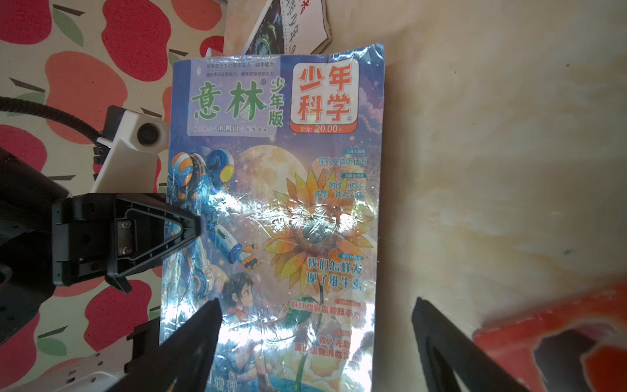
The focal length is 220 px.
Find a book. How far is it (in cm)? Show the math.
Position in the image: (278, 210)
Opposite edges: (196, 214), (377, 221)
Size in pixels = √((377 − 196)² + (221 − 214)²) = 181 px
True size ≈ 14.2 cm
Depth = focal length × true size / size in pixels = 220 × 14.2 / 181 = 17.3 cm
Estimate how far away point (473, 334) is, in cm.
12.5
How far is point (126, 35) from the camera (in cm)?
53.5
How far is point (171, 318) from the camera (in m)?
0.187
